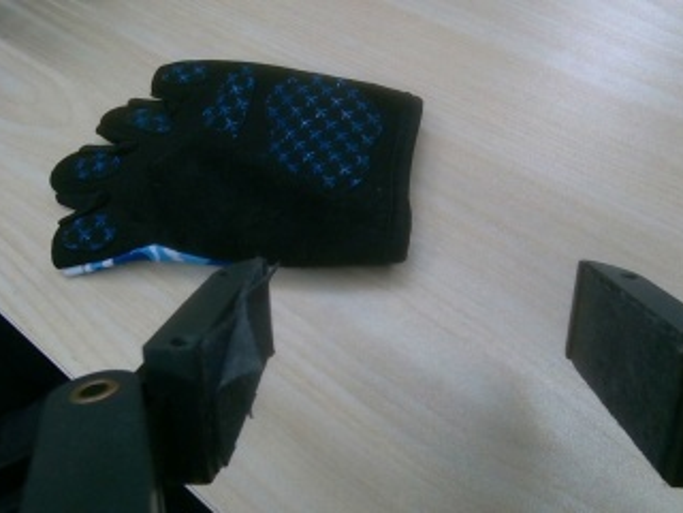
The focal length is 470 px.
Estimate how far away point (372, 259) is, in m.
0.14
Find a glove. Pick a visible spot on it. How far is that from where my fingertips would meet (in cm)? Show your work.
Where the fingertips would meet: at (413, 283), depth ≈ 11.2 cm
Glove: at (248, 161), depth ≈ 15.3 cm
Forward = object depth − fingertip depth = 15.3 − 11.2 = 4.1 cm
Right of the fingertips ≈ -5.1 cm
Down from the fingertips ≈ -3.8 cm
Distance = √(forward² + right² + down²) = √(4.1² + (-5.1)² + (-3.8)²) = 7.6 cm
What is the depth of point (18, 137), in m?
0.18
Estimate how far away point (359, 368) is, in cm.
13.2
